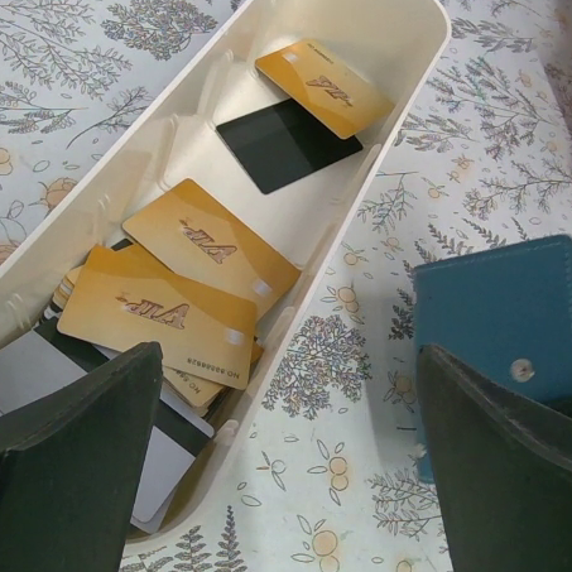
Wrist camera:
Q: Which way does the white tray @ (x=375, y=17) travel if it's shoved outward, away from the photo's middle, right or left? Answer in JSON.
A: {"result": "right"}
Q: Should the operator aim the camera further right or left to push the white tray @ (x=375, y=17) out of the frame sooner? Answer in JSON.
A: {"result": "left"}
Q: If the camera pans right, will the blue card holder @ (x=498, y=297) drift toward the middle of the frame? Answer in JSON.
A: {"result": "yes"}
